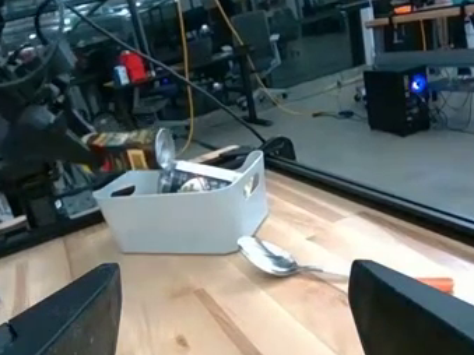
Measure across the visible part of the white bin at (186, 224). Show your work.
Physical size ≈ 19.7 cm
Edge pixels: (108, 223), (266, 198)
Apparent size = sqrt((266 - 108)^2 + (223 - 198)^2) = 160 px
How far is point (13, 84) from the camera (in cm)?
47.1
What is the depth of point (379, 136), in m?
3.67
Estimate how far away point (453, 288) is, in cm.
37.6
